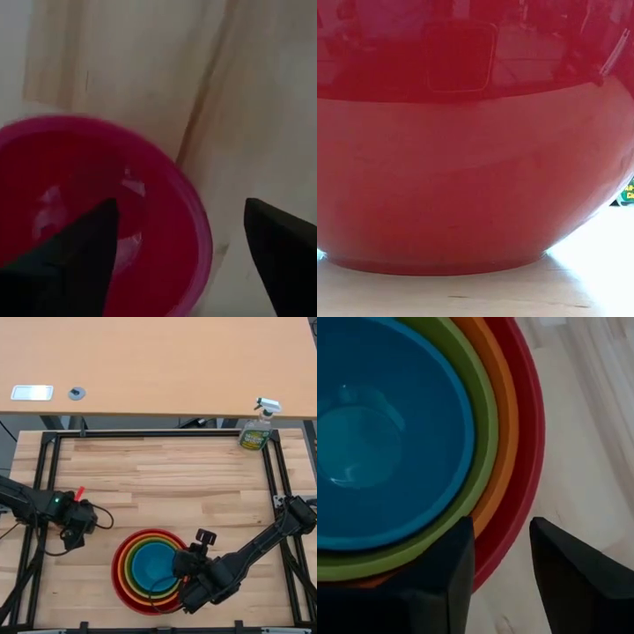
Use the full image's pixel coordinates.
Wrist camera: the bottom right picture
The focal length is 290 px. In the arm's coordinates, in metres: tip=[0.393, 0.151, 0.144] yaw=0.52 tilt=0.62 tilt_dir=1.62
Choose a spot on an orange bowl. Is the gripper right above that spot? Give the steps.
Orange bowl: pixel (501, 415)
Going straight down, the gripper lands at: (432, 528)
Error right in the image ≈ 0.030 m
Error up in the image ≈ 0.075 m
Image right, in the arm's axes = (cos(yaw), sin(yaw)) = (cos(0.52), sin(0.52)) = (0.868, 0.497)
Image up, in the arm's axes = (-sin(yaw), cos(yaw)) = (-0.497, 0.868)
Move = error right × image right + error up × image up = 0.030 × (0.868, 0.497) + 0.075 × (-0.497, 0.868) = (-0.011, 0.080) m
Goal = tip + move = (0.393, 0.151) + (-0.011, 0.080) = (0.382, 0.231) m
Distance to move = √((-0.011)² + 0.080²) = 0.081 m
Lined up (within 0.02 m)? 0.081 ≥ 0.02, so no
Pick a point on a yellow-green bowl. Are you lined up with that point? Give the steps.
Yellow-green bowl: pixel (477, 494)
Going straight down, the gripper lands at: (432, 528)
Error right in the image ≈ 0.013 m
Error up in the image ≈ 0.020 m
Image right, in the arm's axes = (cos(yaw), sin(yaw)) = (cos(0.52), sin(0.52)) = (0.868, 0.497)
Image up, in the arm's axes = (-sin(yaw), cos(yaw)) = (-0.497, 0.868)
Move = error right × image right + error up × image up = 0.013 × (0.868, 0.497) + 0.020 × (-0.497, 0.868) = (0.001, 0.024) m
Goal = tip + move = (0.393, 0.151) + (0.001, 0.024) = (0.394, 0.175) m
Distance to move = √(0.001² + 0.024²) = 0.024 m
Lined up (within 0.02 m)? 0.024 ≥ 0.02, so no
